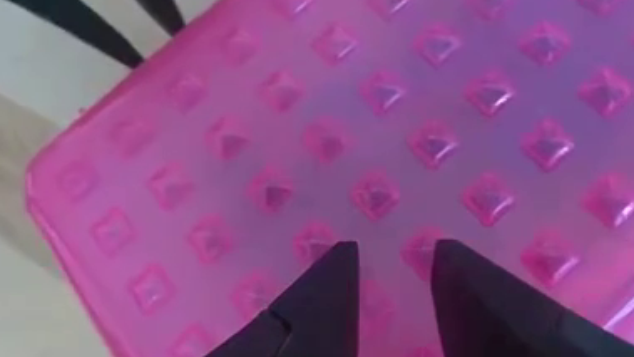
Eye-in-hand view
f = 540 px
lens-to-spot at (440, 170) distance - 11.5 cm.
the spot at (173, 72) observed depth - 13.8 cm.
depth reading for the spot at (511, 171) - 11.2 cm.
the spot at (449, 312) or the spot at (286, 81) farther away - The spot at (286, 81).
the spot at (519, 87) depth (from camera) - 11.6 cm.
